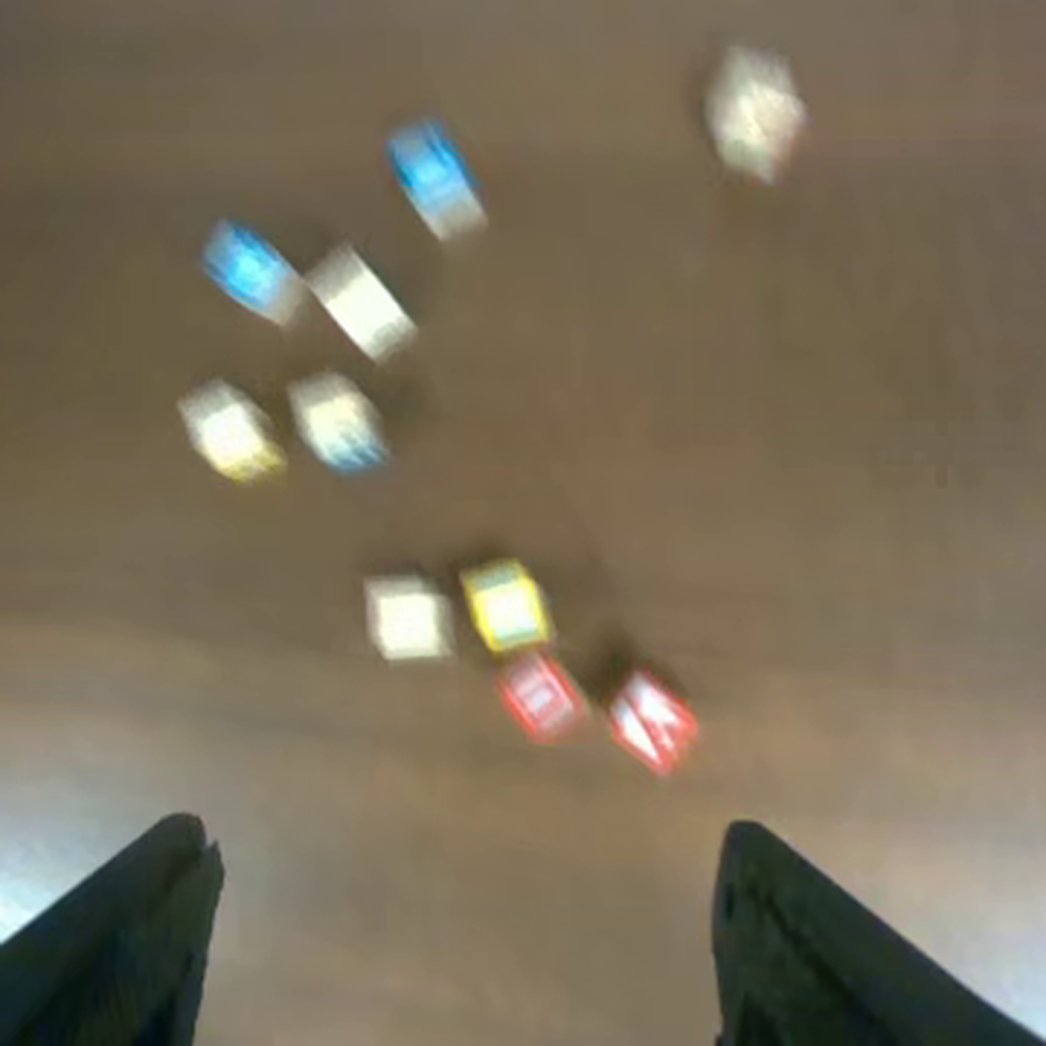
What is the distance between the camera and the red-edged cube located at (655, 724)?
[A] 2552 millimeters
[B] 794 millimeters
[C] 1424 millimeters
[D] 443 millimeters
[D] 443 millimeters
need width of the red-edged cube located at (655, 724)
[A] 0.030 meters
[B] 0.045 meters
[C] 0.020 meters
[B] 0.045 meters
